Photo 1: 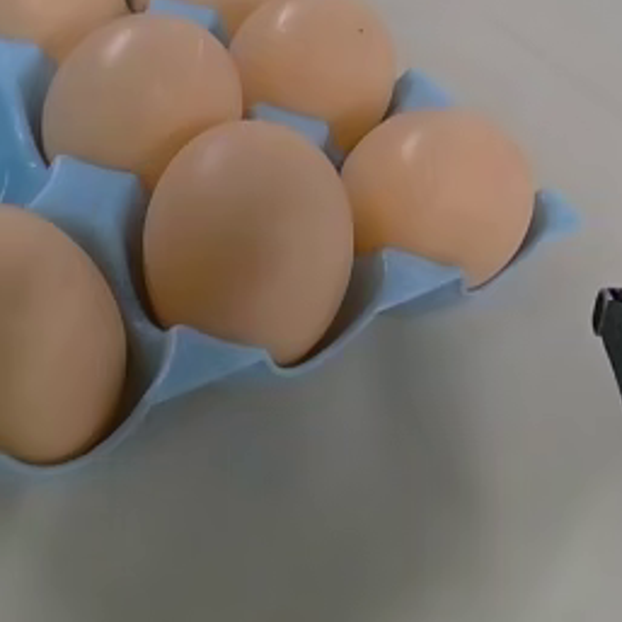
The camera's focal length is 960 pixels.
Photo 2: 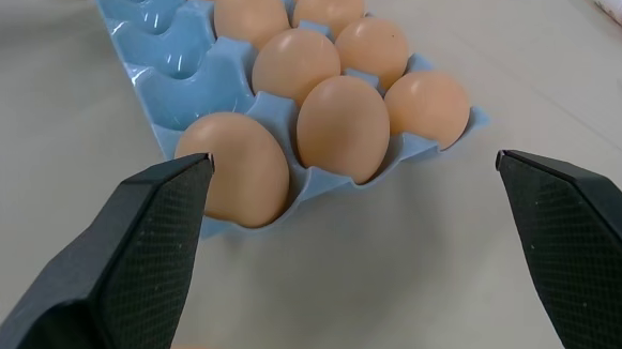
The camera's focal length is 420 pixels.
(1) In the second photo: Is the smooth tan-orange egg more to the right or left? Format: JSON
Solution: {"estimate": "right"}
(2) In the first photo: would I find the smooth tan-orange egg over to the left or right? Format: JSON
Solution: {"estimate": "right"}
